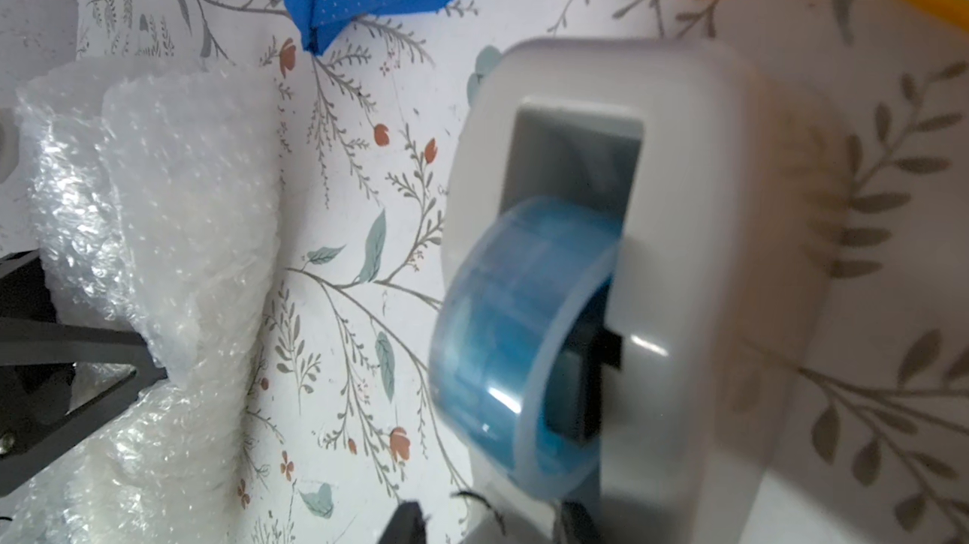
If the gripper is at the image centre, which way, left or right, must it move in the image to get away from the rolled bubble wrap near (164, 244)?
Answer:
Right.
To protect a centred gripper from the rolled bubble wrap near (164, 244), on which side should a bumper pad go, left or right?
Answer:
Left.
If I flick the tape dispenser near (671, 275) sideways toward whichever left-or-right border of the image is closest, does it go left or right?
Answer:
Right.
